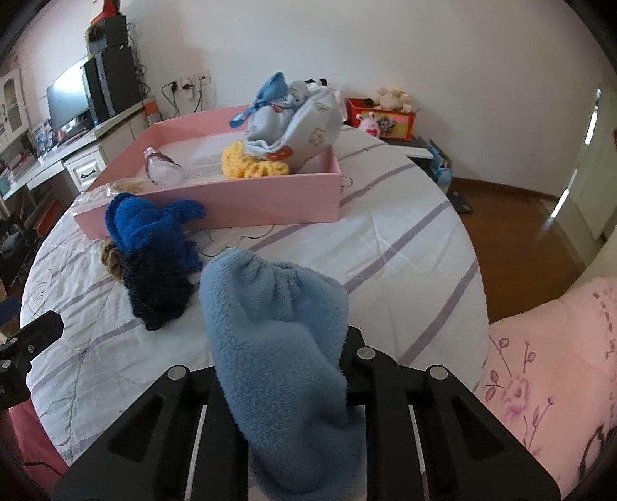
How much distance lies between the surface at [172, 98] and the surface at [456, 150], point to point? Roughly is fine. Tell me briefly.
Close to 1982 mm.

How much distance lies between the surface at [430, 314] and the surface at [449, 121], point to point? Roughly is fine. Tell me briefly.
Close to 1705 mm.

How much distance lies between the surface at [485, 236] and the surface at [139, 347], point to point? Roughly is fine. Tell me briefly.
Close to 1782 mm.

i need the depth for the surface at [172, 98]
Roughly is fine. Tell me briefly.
Somewhere near 1056 mm.

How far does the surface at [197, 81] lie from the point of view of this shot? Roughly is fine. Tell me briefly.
Maybe 1021 mm.

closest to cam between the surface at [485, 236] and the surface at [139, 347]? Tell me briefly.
Pretty sure it's the surface at [139, 347].

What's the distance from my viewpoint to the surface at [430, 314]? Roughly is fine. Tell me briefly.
Its depth is about 145 mm.

